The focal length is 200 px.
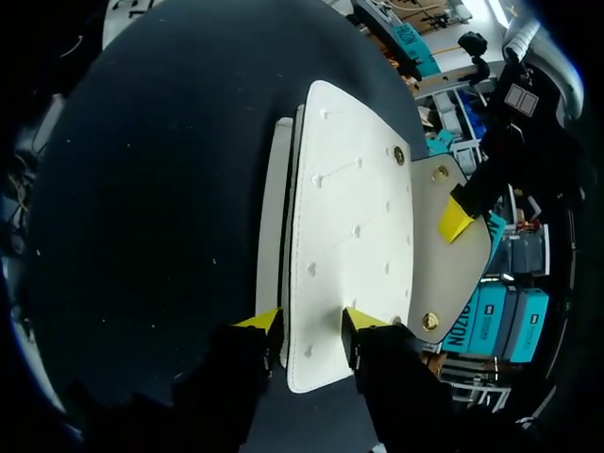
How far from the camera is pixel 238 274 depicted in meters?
0.127

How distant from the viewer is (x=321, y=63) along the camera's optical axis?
19.7 centimetres

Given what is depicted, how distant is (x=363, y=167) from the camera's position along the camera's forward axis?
13.2 cm

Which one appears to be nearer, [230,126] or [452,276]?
[230,126]

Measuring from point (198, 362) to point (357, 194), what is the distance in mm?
158

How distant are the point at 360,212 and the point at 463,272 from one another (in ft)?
0.365

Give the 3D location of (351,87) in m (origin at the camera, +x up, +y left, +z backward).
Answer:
(0.222, -0.059, -0.238)

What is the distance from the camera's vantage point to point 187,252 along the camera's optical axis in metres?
0.104

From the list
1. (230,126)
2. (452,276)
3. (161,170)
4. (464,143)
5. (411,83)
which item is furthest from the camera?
(411,83)

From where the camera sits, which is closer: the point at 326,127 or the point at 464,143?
the point at 326,127

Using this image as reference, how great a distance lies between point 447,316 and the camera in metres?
0.140

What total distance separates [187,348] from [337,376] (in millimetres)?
103

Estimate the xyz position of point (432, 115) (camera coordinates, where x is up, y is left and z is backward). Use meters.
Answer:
(1.940, -1.962, -2.402)

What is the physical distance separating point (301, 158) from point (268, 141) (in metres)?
0.065

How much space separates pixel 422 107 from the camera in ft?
8.322

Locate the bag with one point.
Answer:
(350, 216)

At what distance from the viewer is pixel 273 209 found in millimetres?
143

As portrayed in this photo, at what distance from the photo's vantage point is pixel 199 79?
0.101m
